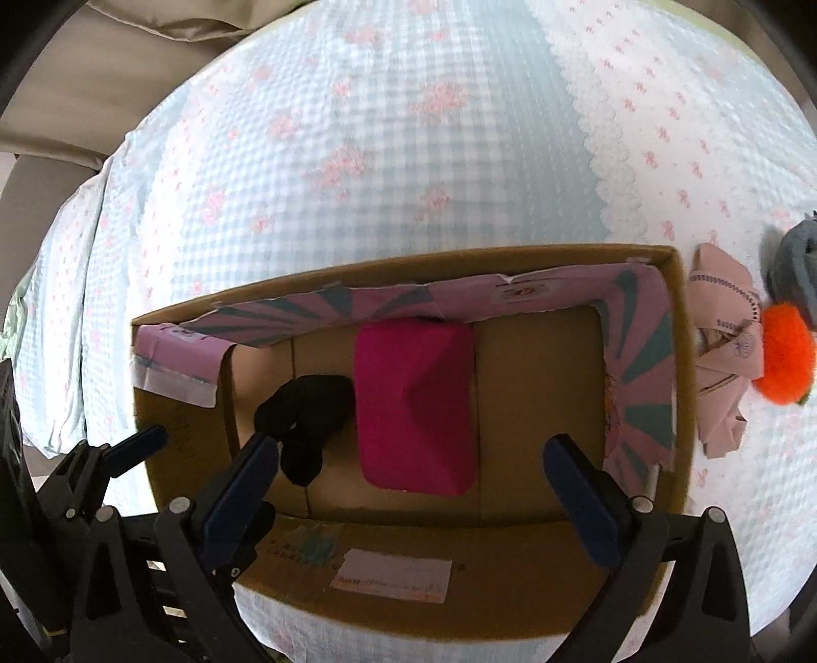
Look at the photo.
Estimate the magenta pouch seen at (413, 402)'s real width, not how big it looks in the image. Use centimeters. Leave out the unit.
6.5
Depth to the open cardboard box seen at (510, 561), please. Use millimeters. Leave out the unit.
146
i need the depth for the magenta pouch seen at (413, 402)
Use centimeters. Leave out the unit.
15.9
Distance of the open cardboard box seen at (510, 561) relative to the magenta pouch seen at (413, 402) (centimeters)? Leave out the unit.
11.5
